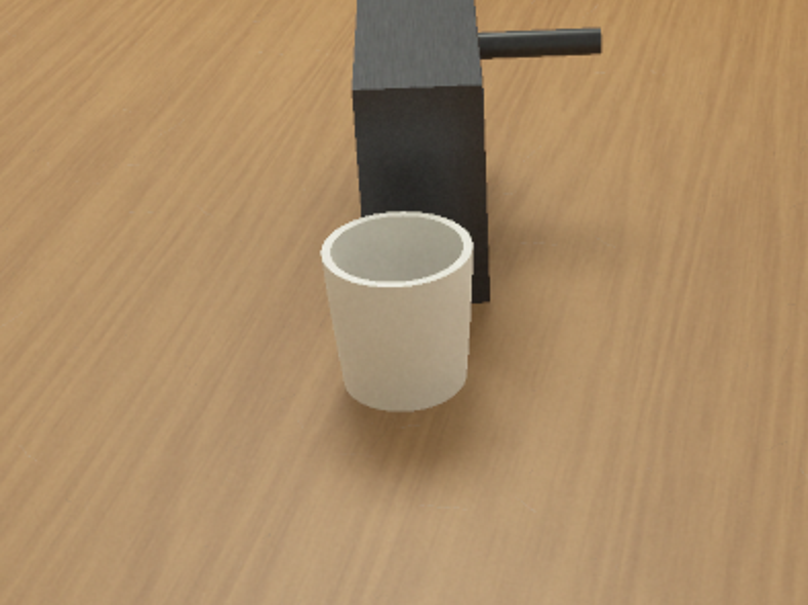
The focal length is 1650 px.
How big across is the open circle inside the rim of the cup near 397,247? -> 2 inches.
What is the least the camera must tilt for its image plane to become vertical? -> 32 degrees.
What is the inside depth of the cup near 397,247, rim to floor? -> 2 inches.
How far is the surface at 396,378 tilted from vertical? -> 5 degrees.
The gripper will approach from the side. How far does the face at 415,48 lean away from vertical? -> 90 degrees.
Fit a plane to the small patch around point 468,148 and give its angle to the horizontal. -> 90 degrees.
